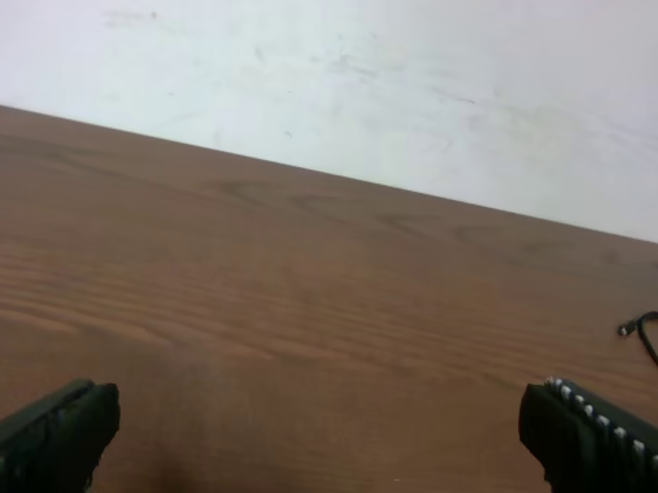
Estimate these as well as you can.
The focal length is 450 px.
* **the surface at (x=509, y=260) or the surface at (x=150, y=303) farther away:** the surface at (x=509, y=260)
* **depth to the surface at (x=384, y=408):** 305 millimeters
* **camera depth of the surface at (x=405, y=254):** 487 millimeters
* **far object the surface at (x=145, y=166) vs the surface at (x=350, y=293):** the surface at (x=145, y=166)
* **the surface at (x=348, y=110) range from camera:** 566 millimeters
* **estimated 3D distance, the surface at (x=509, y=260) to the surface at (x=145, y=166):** 442 millimeters
